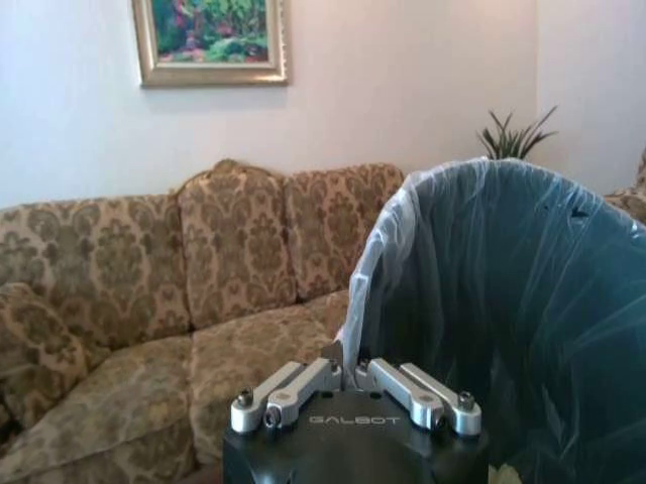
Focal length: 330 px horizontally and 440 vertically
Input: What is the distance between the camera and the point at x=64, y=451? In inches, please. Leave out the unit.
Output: 35.9
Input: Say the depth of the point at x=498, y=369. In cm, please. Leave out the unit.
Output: 28.6
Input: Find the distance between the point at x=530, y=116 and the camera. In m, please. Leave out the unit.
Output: 2.721
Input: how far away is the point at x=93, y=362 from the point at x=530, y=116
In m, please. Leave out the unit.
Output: 3.209
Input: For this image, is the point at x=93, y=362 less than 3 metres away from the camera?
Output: Yes
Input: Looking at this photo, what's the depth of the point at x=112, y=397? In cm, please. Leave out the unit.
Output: 105.8
